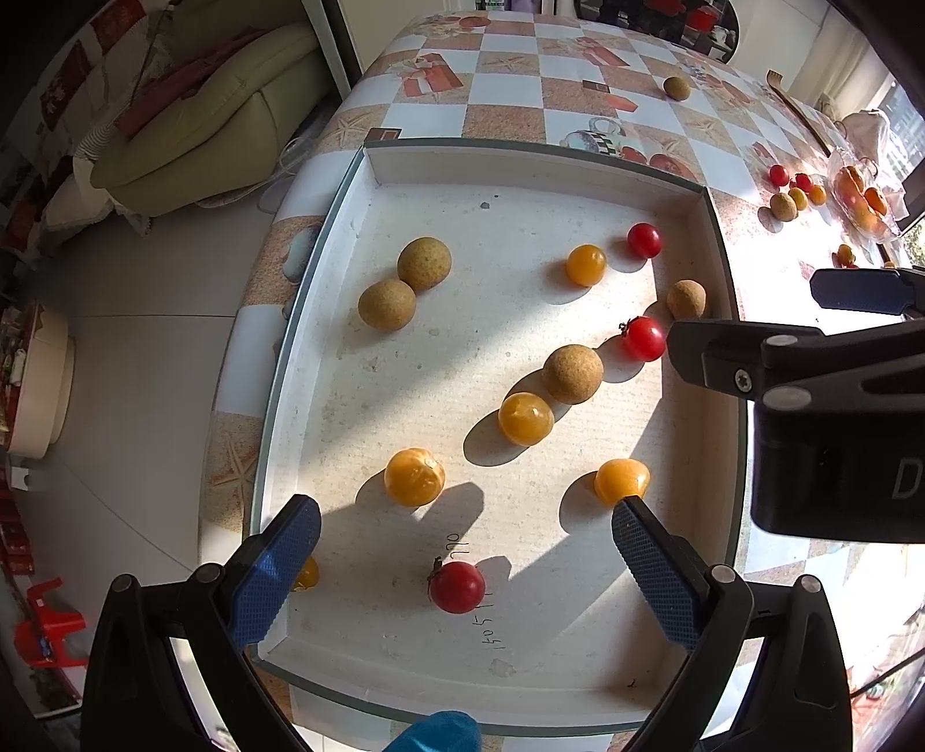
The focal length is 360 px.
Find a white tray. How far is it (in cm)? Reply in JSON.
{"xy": [583, 659], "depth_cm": 13.3}
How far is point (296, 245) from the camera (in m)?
0.19
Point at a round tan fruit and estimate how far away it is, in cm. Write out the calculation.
Pixel: (573, 372)
Edge pixels: (572, 344), (572, 404)
Apparent span = 404 - 344 = 60 px
Actual span ≈ 2.5 cm
Depth = focal length * actual span / apparent span = 360 * 2.5 / 60 = 15.0 cm
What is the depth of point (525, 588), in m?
0.14
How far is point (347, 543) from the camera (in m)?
0.15
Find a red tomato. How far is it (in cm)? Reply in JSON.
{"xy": [643, 239], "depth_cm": 16.2}
